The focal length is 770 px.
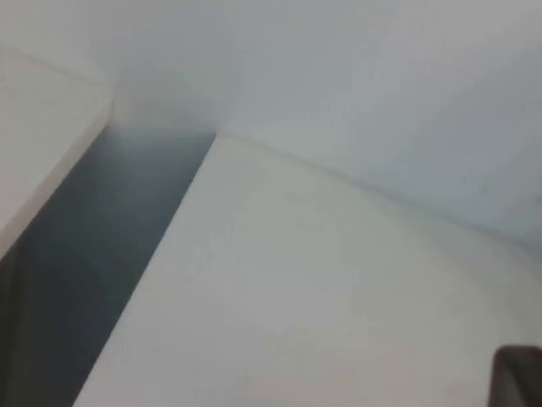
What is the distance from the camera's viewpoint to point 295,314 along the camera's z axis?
51.1cm

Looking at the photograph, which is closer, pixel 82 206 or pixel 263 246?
pixel 263 246

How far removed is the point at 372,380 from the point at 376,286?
0.293ft

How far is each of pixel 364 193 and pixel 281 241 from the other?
0.112 meters

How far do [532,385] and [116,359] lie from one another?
1.200 ft

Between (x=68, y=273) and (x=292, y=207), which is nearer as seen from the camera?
(x=292, y=207)

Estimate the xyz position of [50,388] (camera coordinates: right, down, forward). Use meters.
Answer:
(-0.250, 0.209, 0.872)

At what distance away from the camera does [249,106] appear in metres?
0.624

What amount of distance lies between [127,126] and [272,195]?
146 mm

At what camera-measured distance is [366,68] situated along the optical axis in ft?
1.935

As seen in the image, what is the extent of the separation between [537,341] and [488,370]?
63mm

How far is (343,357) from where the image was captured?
1.620 feet

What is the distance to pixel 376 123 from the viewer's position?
0.616 meters

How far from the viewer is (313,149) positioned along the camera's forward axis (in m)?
0.638

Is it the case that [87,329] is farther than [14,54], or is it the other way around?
[87,329]

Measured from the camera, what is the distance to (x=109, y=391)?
1.371ft

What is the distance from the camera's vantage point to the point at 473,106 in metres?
0.597

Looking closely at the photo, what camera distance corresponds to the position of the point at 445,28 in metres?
0.563

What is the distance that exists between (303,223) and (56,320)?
348 millimetres

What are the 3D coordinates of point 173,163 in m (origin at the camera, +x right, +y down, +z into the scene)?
(-0.085, -0.035, 0.669)

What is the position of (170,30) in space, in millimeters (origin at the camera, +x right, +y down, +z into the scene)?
(-78, -134, 596)
